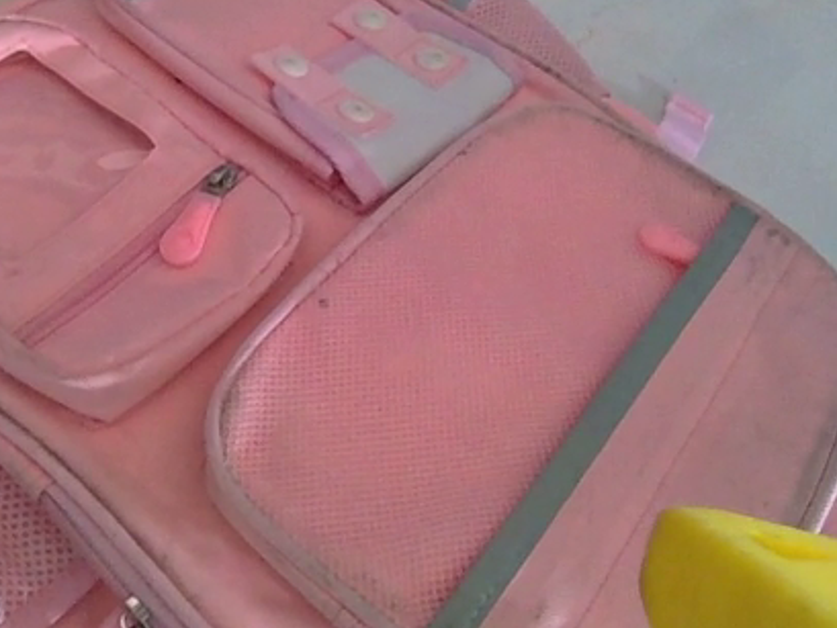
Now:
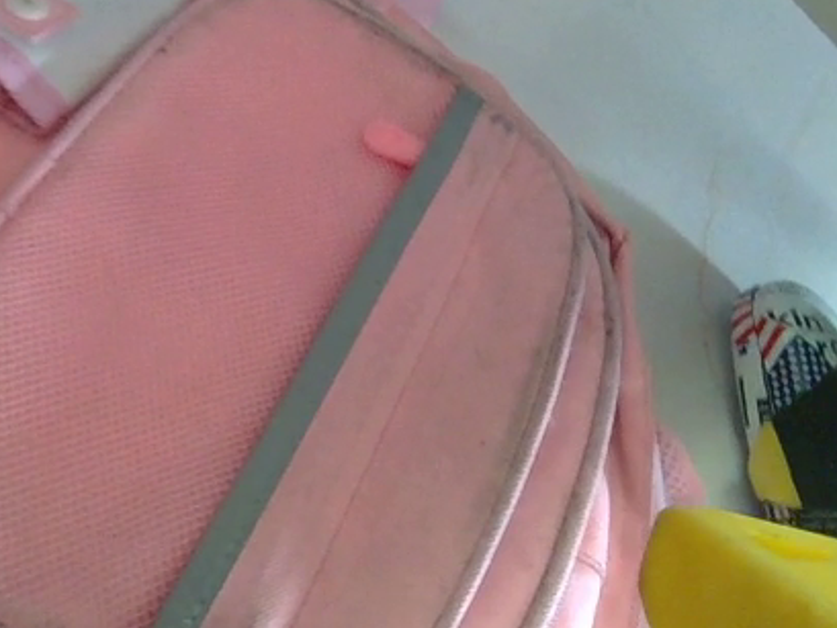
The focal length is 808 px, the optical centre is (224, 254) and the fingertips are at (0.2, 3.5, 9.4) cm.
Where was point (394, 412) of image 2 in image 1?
[675, 462]
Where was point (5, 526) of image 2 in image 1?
[330, 494]
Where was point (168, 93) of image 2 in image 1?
[468, 185]
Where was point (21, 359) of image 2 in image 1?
[345, 370]
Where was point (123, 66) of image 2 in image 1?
[431, 163]
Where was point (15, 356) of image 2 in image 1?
[340, 368]
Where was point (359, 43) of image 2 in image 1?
[636, 161]
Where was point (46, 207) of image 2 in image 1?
[368, 260]
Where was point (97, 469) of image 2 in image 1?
[404, 465]
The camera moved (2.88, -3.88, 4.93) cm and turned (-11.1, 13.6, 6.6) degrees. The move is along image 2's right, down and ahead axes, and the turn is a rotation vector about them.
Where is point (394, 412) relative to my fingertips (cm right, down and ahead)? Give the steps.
Same point in image 1: (675, 462)
Lens distortion: small
With the camera's turn undone = (675, 462) rotated by (11.1, -13.6, -6.6) degrees = (451, 253)
Shift in y = 253 - 412 = -159 px
Pixels from centre = 253 - 254 = -1 px
Depth = (focal length * move down - pixels from centre * move ahead) / shift = (808 * (-3.88) - (-1) * 4.93) / (-159) = (-3135.04 - (-4.93)) / (-159) = -3130.11 / (-159) = 19.7 cm
Right of the camera = (x - centre x) * depth / focal length = (394 - 224) * 19.7 / 808 = 4.1 cm
Down from the camera = (y - centre y) * depth / focal length = (412 - 254) * 19.7 / 808 = 3.9 cm
Offset = (right, down, depth) - fingertips = (4.1, 3.9, 19.7) - (0.2, 3.5, 9.4) = (3.9, 0.4, 10.3) cm
Between the fingers? no
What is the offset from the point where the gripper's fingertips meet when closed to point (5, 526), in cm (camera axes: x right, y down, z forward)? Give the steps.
Same point in image 1: (330, 494)
Lens distortion: small
With the camera's turn undone = (330, 494) rotated by (11.1, -13.6, -6.6) degrees = (154, 328)
Shift in y = 328 - 526 = -198 px
Pixels from centre = 328 - 254 = 74 px
Depth = (focal length * move down - pixels from centre * move ahead) / shift = (808 * (-3.88) - 74 * 4.93) / (-198) = (-3135.04 - 364.82) / (-198) = -3499.86 / (-198) = 17.7 cm
Right of the camera = (x - centre x) * depth / focal length = (5 - 224) * 17.7 / 808 = -4.8 cm
Down from the camera = (y - centre y) * depth / focal length = (526 - 254) * 17.7 / 808 = 6.0 cm
Offset = (right, down, depth) - fingertips = (-4.8, 6.0, 17.7) - (0.2, 3.5, 9.4) = (-5.0, 2.5, 8.3) cm
Between the fingers? no
